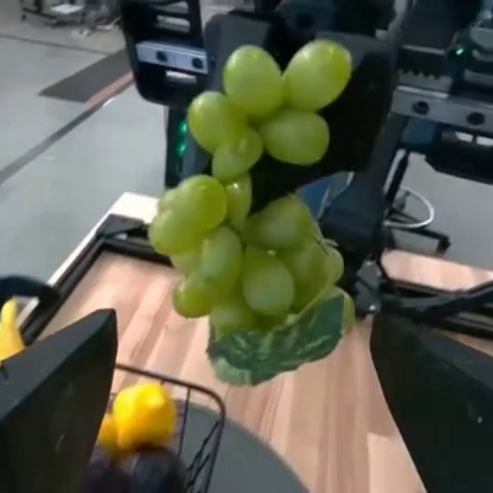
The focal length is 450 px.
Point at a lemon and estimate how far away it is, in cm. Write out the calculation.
Position in the image: (144, 410)
Edges: (140, 383), (149, 445)
Apparent span = sqrt((149 - 140)^2 + (445 - 383)^2) = 63 px
True span ≈ 4.6 cm
Depth = focal length * true span / apparent span = 450 * 4.6 / 63 = 32.9 cm
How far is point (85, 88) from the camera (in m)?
3.68
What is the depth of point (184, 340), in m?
0.57
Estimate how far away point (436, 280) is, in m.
0.73
